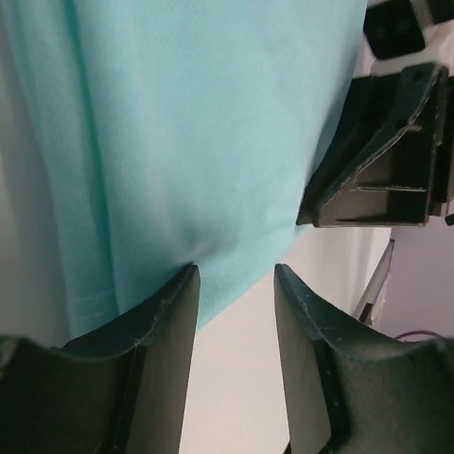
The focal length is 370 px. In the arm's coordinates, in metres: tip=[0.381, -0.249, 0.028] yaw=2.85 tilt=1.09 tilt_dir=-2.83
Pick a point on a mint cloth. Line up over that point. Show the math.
Mint cloth: at (197, 124)
Spot straight below the gripper: (203, 260)
Gap right in the picture ~ -0.002 m
Gap up in the picture ~ 0.056 m
Picture right, in the arm's axes = (cos(yaw), sin(yaw)) = (cos(2.85), sin(2.85)) = (-0.958, 0.287)
Picture up, in the arm's axes = (-sin(yaw), cos(yaw)) = (-0.287, -0.958)
Move = gap right * picture right + gap up * picture up = -0.002 * (-0.958, 0.287) + 0.056 * (-0.287, -0.958) = (-0.014, -0.054) m
Goal = tip + move = (0.381, -0.249) + (-0.014, -0.054) = (0.367, -0.303) m
Length of the move = sqrt((-0.014)**2 + (-0.054)**2) = 0.056 m
Lined up before moving (within 0.02 m)? 0.056 >= 0.02, so no
